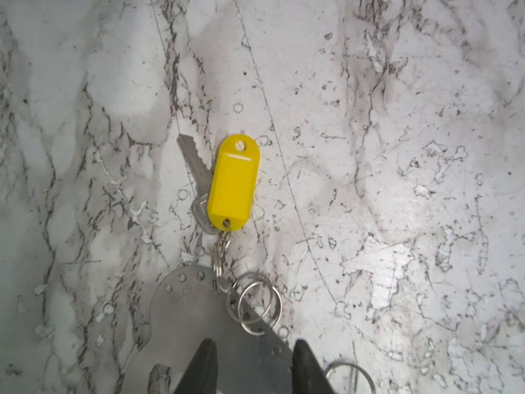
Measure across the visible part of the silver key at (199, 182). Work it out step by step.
Real size ~ 5.0 cm
Endpoints: (190, 136), (210, 233)
Size in the image = sqrt((210 - 190)**2 + (233 - 136)**2) = 99 px
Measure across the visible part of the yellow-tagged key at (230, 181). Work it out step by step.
Real size ~ 2.1 cm
Endpoints: (213, 178), (255, 186)
Size in the image = sqrt((255 - 213)**2 + (186 - 178)**2) = 43 px
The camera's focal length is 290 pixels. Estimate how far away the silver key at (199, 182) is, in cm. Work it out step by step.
Distance = focal length * real size / size in the image = 290 * 5.0 / 99 = 14.6 cm
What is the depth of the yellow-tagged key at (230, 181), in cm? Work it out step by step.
Distance = focal length * real size / size in the image = 290 * 2.1 / 43 = 14.2 cm
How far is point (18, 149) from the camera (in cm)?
15.4
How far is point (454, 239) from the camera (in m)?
0.150
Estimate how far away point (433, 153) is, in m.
0.156
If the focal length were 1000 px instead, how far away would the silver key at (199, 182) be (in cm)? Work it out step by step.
Distance = focal length * real size / size in the image = 1000 * 5.0 / 99 = 50.5 cm
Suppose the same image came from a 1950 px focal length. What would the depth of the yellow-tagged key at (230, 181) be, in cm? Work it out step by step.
Distance = focal length * real size / size in the image = 1950 * 2.1 / 43 = 95.2 cm
